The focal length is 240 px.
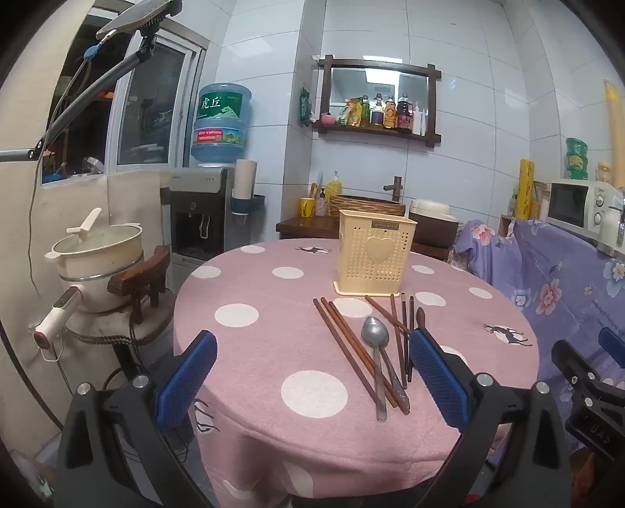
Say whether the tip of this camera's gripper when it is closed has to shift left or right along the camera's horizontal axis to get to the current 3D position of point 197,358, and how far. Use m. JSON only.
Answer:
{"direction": "left", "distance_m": 0.046}

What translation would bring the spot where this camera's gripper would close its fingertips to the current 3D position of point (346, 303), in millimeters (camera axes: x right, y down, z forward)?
(60, 40, 296)

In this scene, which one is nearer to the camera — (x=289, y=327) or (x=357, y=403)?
(x=357, y=403)

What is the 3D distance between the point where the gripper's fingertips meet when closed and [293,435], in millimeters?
131

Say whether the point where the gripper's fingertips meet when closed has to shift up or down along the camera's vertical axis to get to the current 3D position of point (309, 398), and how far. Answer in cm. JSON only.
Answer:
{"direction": "down", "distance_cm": 10.7}

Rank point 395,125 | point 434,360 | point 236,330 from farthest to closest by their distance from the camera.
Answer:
1. point 395,125
2. point 236,330
3. point 434,360

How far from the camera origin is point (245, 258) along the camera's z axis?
1.992 feet

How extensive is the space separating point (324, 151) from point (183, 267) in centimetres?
105.6

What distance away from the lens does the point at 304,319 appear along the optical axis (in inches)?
14.54

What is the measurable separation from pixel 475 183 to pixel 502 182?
214 mm

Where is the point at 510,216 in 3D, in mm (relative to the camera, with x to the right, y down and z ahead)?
(1236, -287, 1098)

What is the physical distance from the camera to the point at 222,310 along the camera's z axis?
36.5cm

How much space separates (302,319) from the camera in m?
0.369

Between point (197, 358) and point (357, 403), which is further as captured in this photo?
point (357, 403)

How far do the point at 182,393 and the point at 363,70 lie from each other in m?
1.701

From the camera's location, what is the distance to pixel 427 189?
1283 millimetres

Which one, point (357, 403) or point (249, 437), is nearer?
point (249, 437)

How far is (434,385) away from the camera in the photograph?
75 mm

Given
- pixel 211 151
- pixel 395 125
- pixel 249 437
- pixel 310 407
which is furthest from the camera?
pixel 395 125

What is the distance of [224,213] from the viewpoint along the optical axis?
0.949m

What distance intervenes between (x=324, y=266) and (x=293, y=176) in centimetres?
77.5

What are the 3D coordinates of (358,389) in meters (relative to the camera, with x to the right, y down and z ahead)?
(0.050, 0.141, 0.235)

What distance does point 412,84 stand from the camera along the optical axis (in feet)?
3.583

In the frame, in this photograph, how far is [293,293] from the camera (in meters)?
0.450

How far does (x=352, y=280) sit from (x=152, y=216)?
3.151 ft

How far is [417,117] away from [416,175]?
0.360 metres

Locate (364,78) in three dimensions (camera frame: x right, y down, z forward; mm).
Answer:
(326, -1158, 1161)
